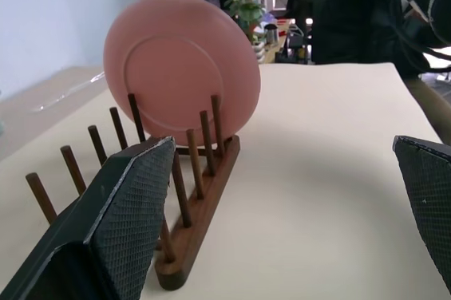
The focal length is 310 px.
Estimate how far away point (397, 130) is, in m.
0.424
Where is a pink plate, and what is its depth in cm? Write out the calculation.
Location: (176, 52)
Opposite edges: (123, 11), (240, 127)
Size in the image = √((240 - 123)² + (127 - 11)²) = 165 px
True size ≈ 18.3 cm
Distance from the camera = focal length × true size / size in the image = 310 × 18.3 / 165 = 34.4 cm
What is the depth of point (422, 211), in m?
0.085
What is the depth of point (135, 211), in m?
0.072
